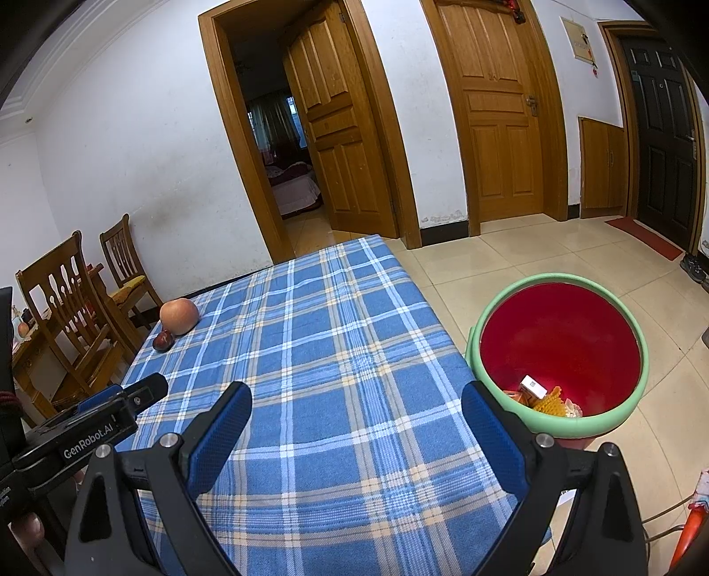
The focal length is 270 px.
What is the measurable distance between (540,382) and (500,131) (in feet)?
6.28

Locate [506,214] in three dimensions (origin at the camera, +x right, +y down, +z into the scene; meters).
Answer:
(1.207, -0.744, 1.840)

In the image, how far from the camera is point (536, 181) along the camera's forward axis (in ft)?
5.53

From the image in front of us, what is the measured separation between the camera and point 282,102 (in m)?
3.15

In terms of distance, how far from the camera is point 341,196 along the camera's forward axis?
2.13 metres

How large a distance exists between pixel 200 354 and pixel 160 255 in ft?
5.76

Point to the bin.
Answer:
[621, 323]

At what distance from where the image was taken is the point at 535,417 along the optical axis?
0.623ft

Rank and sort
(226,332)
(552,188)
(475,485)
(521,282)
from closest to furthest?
(475,485)
(521,282)
(226,332)
(552,188)

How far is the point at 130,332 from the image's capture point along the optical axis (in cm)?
116.4

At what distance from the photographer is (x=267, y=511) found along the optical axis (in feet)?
0.55

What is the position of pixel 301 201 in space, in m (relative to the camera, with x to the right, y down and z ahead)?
(-0.693, -1.364, 3.269)

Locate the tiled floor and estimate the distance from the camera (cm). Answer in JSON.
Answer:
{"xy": [509, 262], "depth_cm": 137.0}

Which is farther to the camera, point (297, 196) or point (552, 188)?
point (297, 196)

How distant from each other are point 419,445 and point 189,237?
1.90 m

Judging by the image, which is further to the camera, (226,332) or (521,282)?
(226,332)

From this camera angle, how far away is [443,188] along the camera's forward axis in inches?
60.31

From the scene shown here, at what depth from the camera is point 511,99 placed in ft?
4.29

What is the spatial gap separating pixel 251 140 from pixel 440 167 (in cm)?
118.1
